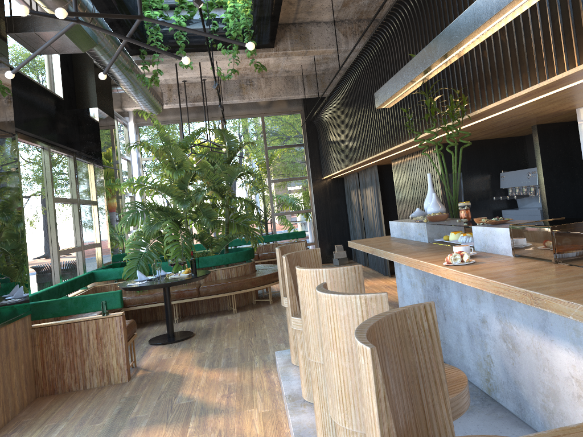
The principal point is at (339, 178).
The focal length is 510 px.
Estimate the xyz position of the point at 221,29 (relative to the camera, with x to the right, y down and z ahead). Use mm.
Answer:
(-1808, -2268, 7732)

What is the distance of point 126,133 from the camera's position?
450 inches

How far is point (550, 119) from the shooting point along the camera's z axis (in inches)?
202

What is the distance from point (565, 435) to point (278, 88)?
11216 mm

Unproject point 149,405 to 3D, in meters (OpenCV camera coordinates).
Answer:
(-1.52, 1.82, 4.04)

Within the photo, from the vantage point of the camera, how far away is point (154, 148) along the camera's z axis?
8062 millimetres

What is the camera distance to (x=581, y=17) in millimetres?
2914

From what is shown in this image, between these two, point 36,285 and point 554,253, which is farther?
point 36,285

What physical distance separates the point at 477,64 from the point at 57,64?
583 centimetres

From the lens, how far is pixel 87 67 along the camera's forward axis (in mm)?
7658

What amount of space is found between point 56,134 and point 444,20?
5.15 meters

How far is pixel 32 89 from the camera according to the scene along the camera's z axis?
597 cm

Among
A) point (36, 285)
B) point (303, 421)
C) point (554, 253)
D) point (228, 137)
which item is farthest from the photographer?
point (228, 137)

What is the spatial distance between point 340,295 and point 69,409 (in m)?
3.56

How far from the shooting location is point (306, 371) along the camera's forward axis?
3.35 m

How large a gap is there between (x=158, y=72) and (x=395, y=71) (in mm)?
3394

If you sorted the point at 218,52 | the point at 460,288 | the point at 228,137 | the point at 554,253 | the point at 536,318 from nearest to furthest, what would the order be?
the point at 554,253 < the point at 536,318 < the point at 460,288 < the point at 218,52 < the point at 228,137

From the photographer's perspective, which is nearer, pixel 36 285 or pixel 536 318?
pixel 536 318

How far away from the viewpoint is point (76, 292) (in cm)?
683

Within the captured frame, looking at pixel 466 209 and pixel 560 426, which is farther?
pixel 466 209

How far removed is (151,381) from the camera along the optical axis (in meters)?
4.64

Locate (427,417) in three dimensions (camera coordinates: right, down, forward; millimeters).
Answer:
(249, 673, 1421)

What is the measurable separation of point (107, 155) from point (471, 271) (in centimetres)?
703
